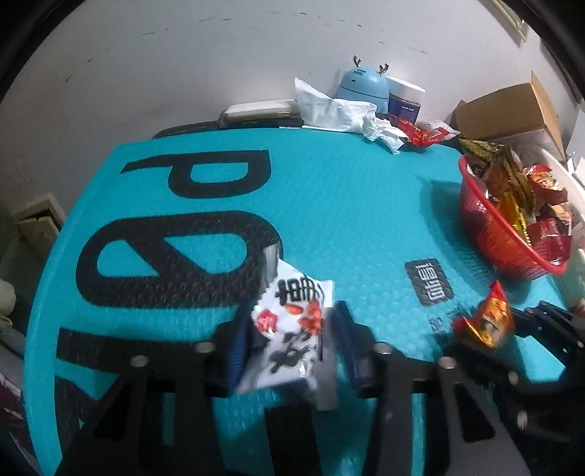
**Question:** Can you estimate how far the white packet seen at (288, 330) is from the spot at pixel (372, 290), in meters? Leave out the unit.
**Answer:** 0.070

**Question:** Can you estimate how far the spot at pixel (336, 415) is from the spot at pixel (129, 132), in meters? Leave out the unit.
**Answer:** 0.509

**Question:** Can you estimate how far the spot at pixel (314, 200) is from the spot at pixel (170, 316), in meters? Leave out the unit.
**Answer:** 0.142

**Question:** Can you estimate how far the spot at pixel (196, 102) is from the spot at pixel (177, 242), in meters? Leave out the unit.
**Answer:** 0.304

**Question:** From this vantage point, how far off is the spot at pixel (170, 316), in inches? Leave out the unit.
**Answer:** 4.5

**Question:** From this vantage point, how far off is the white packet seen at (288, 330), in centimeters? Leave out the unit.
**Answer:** 9.2

